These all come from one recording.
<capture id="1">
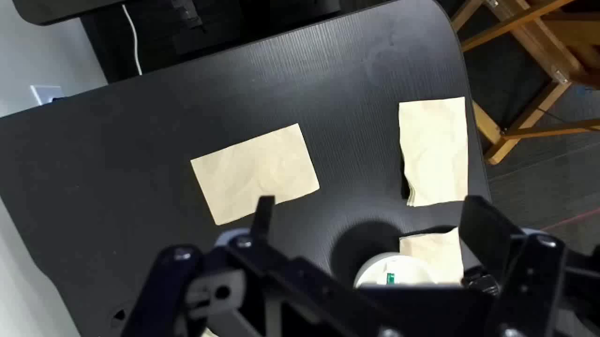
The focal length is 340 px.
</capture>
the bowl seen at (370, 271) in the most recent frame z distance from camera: 54 centimeters
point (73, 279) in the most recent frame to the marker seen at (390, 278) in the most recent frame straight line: 48 centimeters
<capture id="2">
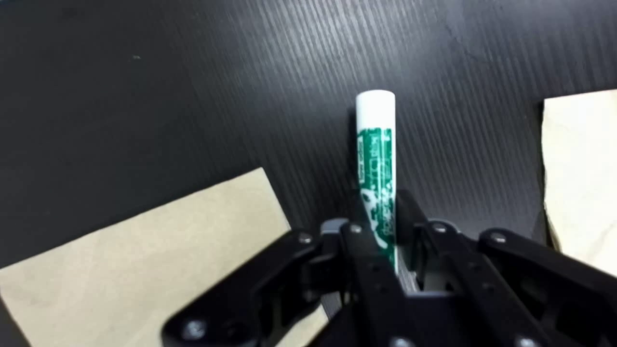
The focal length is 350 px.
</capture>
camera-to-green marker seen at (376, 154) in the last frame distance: 16 centimeters
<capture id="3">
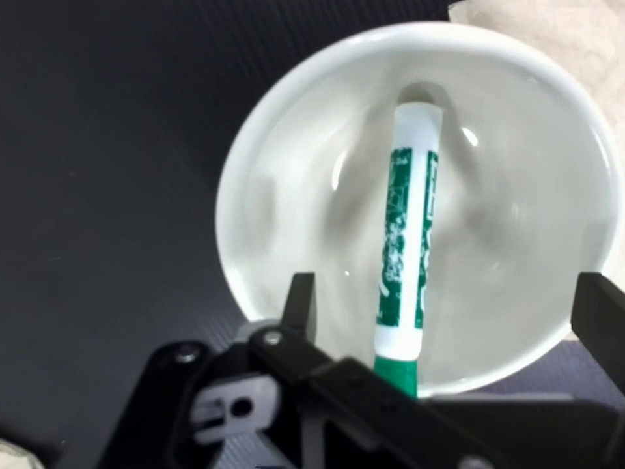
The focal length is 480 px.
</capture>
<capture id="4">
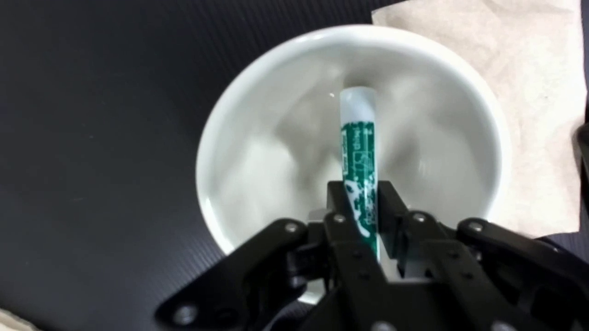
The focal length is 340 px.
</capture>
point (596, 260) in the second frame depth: 20 centimeters
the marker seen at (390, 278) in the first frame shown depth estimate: 55 centimeters
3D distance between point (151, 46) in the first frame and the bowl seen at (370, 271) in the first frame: 115 centimeters
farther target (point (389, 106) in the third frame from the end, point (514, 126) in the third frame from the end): point (514, 126) in the third frame from the end
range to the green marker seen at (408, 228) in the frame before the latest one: 16 centimeters
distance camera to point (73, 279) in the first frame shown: 51 centimeters
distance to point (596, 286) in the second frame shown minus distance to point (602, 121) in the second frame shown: -9 centimeters
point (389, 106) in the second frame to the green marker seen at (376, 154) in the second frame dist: 2 centimeters
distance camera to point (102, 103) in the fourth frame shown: 18 centimeters
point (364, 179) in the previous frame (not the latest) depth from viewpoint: 19 centimeters
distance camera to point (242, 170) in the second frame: 19 centimeters
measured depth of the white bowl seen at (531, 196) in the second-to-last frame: 18 centimeters
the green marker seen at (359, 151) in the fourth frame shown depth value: 16 centimeters
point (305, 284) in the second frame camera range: 12 centimeters
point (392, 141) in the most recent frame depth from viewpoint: 18 centimeters
